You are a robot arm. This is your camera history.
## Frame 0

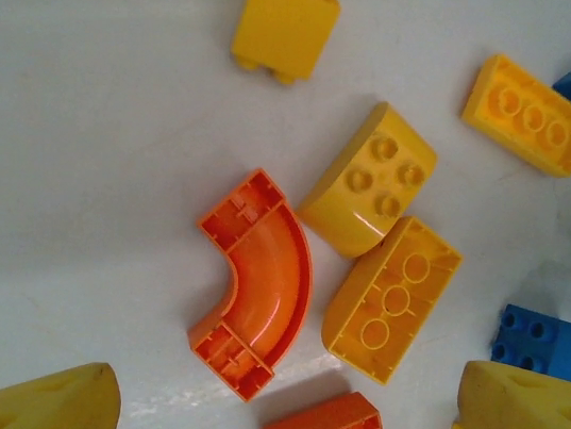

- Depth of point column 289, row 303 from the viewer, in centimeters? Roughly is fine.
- 17 cm
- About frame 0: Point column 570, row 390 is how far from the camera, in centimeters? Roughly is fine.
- 7 cm
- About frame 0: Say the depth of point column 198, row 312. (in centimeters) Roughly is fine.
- 17 cm
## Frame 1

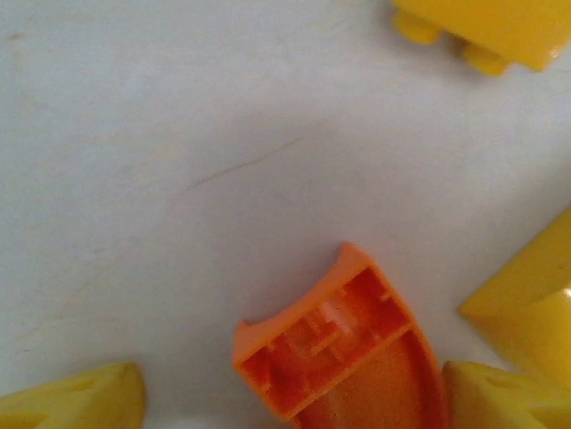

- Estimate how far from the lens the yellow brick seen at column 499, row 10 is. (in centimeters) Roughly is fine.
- 7 cm
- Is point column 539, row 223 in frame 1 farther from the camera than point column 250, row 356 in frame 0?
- nope
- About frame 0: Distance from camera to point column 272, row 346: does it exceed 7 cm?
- yep
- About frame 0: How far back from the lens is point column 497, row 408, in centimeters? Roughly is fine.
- 8 cm
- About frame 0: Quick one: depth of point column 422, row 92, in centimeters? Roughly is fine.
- 19 cm
